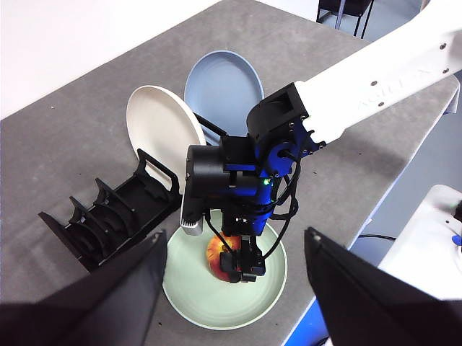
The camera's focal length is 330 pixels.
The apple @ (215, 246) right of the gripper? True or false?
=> False.
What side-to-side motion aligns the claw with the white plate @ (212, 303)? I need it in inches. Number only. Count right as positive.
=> -1.4
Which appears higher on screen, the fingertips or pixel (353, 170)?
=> Pixel (353, 170).
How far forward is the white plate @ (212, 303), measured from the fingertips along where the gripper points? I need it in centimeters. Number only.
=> 28.8
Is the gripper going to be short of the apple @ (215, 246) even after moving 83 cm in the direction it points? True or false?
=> False.
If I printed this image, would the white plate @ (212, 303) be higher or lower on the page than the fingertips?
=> Lower.
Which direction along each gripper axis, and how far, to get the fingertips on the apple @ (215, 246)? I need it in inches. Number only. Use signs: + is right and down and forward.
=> (-1.3, 8.7, 13.2)
